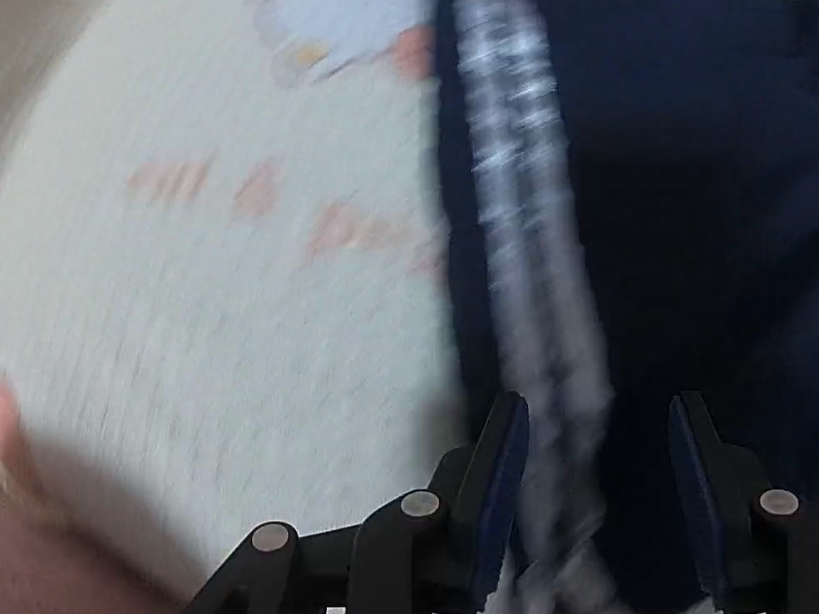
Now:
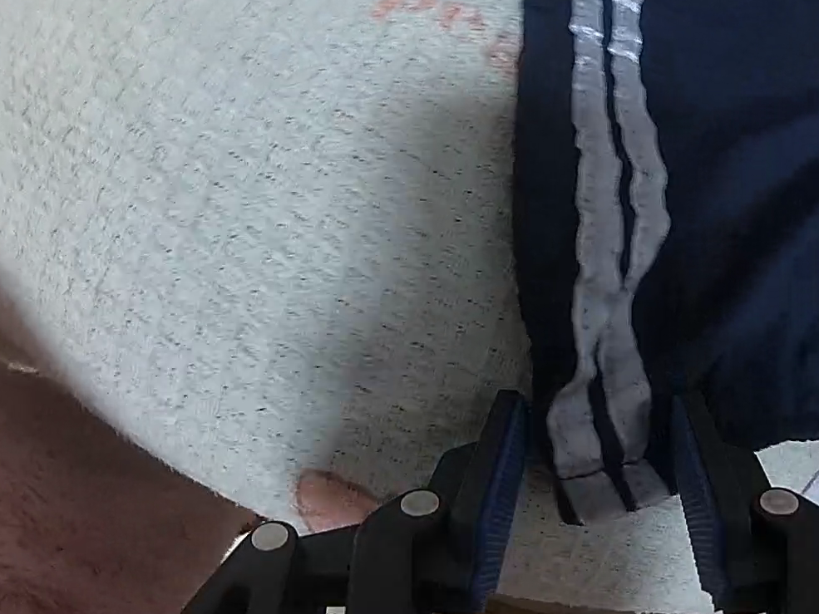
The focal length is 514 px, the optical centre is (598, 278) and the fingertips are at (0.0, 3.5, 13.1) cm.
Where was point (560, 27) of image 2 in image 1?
[471, 222]
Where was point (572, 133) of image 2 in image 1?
[494, 343]
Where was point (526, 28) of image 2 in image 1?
[449, 226]
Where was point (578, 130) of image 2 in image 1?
[499, 337]
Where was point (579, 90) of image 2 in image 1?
[496, 291]
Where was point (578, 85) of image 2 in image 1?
[495, 284]
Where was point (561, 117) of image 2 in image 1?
[486, 325]
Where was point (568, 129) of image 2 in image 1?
[491, 339]
